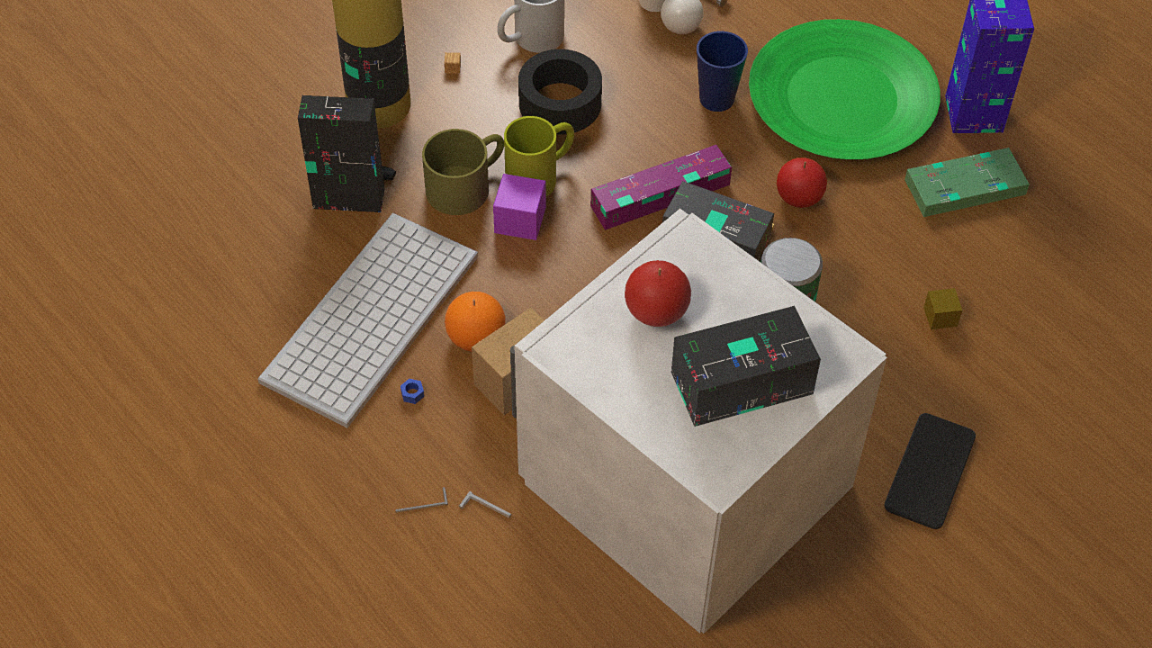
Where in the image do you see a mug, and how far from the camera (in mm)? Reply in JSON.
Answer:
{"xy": [535, 24], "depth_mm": 2490}

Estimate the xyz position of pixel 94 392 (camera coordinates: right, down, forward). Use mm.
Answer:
(-586, 84, 2193)

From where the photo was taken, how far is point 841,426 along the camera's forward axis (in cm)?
193.3

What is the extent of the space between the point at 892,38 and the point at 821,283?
1.434 feet

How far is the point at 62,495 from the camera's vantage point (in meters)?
2.109

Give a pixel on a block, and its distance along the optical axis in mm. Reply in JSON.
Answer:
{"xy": [452, 62], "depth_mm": 2492}

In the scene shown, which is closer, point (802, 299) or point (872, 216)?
point (802, 299)

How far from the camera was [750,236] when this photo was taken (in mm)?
2254

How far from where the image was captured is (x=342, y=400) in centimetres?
217.0

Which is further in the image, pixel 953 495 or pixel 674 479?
pixel 953 495

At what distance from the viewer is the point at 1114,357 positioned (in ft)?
7.343

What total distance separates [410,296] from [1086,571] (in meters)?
0.876

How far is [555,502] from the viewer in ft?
6.851

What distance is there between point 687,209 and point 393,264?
0.379 metres

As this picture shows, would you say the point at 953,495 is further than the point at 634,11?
No

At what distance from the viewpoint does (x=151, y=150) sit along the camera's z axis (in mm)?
2421

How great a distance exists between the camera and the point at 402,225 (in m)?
2.328

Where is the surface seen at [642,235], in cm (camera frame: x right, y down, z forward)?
(8.6, -11.5, 234.4)

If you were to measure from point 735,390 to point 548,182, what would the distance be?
62.6 cm
